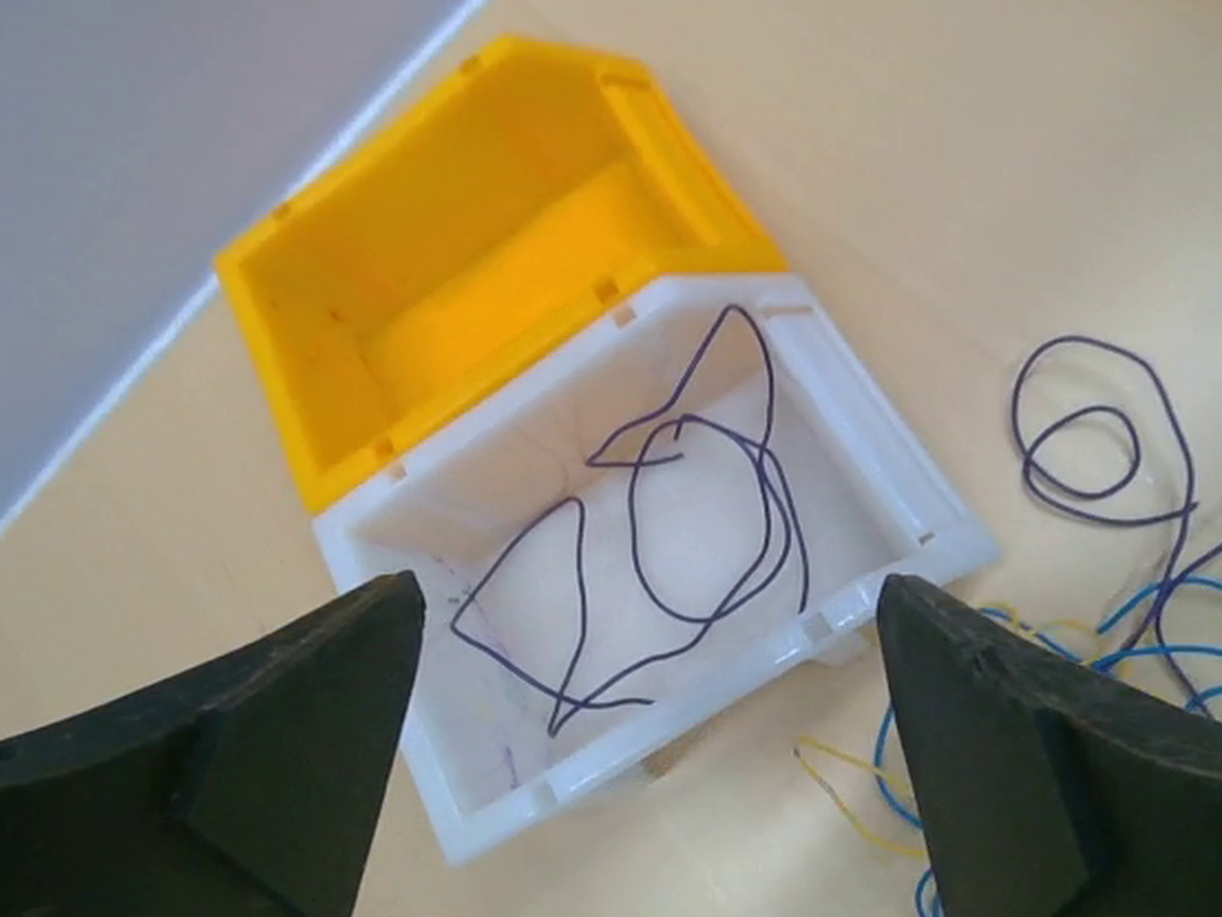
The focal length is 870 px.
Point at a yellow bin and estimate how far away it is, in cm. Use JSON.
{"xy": [540, 186], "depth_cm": 36.8}
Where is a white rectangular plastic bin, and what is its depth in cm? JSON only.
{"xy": [880, 511], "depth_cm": 26.9}
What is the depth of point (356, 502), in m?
0.281
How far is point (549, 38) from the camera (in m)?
0.404
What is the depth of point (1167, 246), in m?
0.299
